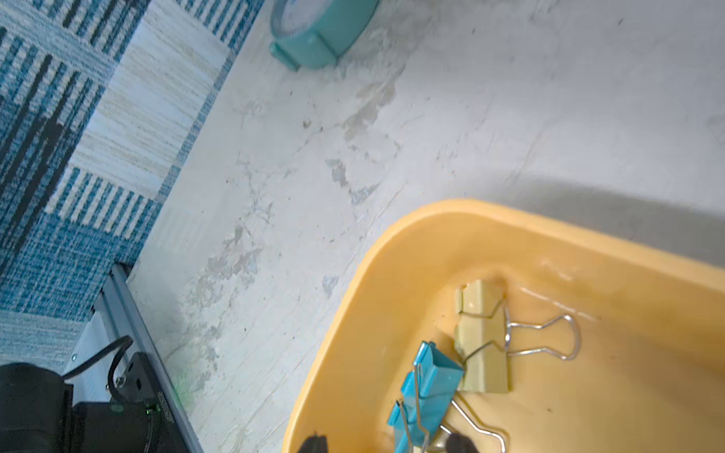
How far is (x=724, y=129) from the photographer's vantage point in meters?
0.151

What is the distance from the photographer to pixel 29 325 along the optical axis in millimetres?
542

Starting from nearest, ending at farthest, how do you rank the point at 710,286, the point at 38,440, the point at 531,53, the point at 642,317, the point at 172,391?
1. the point at 710,286
2. the point at 642,317
3. the point at 531,53
4. the point at 38,440
5. the point at 172,391

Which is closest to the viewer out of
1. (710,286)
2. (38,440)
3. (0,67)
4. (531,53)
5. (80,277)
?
(710,286)

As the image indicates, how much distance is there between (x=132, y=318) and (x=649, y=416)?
550 mm

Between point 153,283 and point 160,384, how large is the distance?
14.3 cm

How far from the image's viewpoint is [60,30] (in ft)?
1.581

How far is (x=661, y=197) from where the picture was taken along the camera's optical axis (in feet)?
0.517

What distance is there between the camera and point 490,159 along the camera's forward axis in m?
0.223

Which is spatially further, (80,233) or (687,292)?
(80,233)

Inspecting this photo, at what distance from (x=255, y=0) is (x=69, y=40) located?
257 mm

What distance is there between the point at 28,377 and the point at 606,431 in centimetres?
38.6

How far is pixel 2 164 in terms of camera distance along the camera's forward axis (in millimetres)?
482

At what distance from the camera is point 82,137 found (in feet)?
1.713

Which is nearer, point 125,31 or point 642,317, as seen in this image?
point 642,317

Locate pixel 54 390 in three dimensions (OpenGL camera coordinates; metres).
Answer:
(-0.243, -0.123, -0.287)

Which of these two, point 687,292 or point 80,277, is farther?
point 80,277

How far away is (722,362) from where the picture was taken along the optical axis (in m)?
0.124

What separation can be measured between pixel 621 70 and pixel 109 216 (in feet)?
2.120

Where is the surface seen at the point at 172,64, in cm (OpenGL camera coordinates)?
(-27.6, 21.8, -56.1)

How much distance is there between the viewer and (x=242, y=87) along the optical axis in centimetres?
49.8

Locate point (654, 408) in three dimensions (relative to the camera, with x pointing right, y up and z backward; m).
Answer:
(0.120, -0.070, -0.131)

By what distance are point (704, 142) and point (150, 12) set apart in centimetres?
62.6
